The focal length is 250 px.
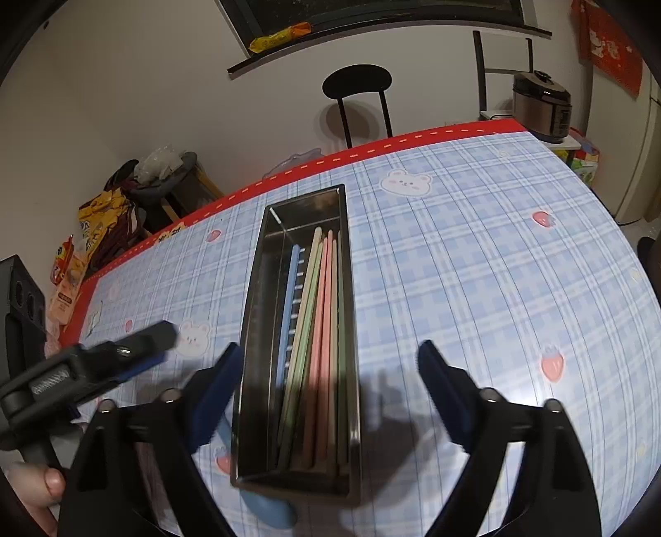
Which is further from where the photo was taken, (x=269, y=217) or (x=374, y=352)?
(x=269, y=217)

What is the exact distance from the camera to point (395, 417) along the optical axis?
0.17 meters

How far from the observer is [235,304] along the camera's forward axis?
0.907 feet

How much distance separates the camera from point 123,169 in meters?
0.80

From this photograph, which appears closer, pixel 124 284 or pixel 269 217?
pixel 269 217

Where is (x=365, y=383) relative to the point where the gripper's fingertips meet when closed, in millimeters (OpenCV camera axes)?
(28, 50, 58)

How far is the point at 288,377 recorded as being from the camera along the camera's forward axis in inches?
8.09

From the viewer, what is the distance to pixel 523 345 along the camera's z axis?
15.6 centimetres

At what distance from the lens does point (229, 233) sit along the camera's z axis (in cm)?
35.7

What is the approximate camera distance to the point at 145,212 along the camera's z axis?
2.626 feet

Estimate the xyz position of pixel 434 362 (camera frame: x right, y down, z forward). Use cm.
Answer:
(4.4, 3.6, 9.4)

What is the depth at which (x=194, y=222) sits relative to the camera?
1.393ft

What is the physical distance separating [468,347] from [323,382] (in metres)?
0.12

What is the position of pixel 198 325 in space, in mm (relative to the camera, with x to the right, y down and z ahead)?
(-161, 62, 279)

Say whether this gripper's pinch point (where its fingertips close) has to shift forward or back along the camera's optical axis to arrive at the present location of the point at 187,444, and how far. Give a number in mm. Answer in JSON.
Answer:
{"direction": "back", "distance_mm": 74}

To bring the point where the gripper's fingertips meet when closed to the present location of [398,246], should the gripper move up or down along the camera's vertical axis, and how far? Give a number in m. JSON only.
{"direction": "up", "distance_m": 0.065}

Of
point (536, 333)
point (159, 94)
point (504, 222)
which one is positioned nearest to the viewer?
point (536, 333)

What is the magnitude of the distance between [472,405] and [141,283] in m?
0.52

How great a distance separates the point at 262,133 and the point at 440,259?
3.457 feet

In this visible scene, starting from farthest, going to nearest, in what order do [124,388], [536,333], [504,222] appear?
[124,388], [504,222], [536,333]

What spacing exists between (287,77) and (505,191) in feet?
3.14

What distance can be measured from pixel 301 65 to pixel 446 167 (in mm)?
866

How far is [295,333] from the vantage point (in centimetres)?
23.0

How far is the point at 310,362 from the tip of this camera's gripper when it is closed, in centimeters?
8.7

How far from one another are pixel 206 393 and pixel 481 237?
25.6cm

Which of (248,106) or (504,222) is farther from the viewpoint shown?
(248,106)

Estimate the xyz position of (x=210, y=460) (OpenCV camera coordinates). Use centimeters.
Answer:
(-11.7, 18.4, 18.1)
